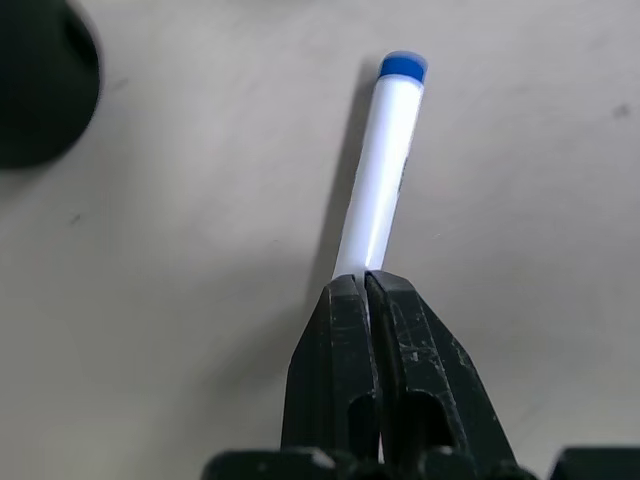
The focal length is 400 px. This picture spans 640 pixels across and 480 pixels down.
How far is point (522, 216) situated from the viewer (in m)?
0.12

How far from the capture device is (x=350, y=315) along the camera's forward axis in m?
0.07

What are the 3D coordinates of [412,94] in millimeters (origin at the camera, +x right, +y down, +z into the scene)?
(26, -41, 109)

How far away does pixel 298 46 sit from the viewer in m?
0.12

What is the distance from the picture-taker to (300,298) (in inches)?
4.66

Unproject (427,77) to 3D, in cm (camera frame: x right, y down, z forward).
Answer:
(3.2, -4.9, 11.7)

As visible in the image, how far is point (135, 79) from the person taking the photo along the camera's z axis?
114 millimetres

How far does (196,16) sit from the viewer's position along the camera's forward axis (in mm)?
114

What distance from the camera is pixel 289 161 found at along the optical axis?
11.7 centimetres

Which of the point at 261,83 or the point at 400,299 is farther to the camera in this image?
the point at 261,83

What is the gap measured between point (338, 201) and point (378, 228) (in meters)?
0.02

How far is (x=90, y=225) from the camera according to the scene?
0.376 ft

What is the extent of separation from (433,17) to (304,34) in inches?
1.53

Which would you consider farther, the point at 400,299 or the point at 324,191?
the point at 324,191

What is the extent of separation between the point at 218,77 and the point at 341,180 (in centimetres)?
4.7

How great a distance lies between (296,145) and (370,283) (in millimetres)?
49

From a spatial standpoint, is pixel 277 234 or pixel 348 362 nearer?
pixel 348 362

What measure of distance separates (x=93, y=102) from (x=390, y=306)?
0.338 ft

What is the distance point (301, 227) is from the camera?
4.63 inches

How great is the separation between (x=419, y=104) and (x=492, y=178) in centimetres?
3.1

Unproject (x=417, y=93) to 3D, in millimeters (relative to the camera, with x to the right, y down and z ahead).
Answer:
(27, -42, 111)
